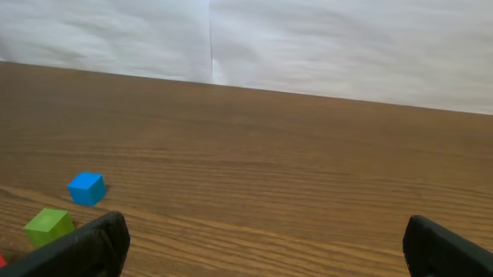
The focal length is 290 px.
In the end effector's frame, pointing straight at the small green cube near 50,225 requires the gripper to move down.
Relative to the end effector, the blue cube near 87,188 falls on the left.
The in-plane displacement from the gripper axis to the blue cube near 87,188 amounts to 200 mm to the left and 125 mm down.
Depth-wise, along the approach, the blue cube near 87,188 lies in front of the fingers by 179 mm.
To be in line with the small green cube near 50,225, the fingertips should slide 205 mm to the left.
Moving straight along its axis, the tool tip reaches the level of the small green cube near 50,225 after 124 mm.
